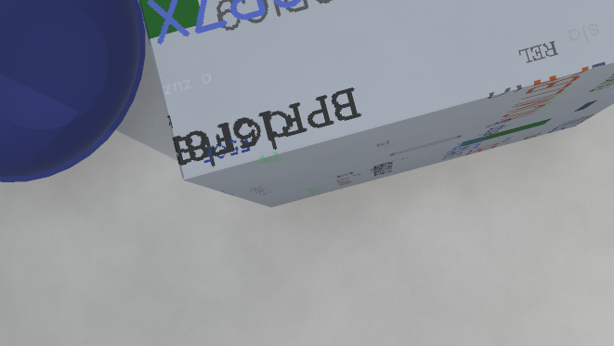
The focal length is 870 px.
Tell which is farther away: the box seen at x=413, y=46 or the bowl seen at x=18, y=51. Answer in a sentence.
=> The bowl, it's more distant.
Between the spot at pixel x=509, y=94 and the spot at pixel x=52, y=316, which is at greater depth? Answer in a sentence.
=> The spot at pixel x=52, y=316, it's more distant.
the depth at the spot at pixel x=61, y=144? Tell me briefly.
=> Depth: 45.7cm.
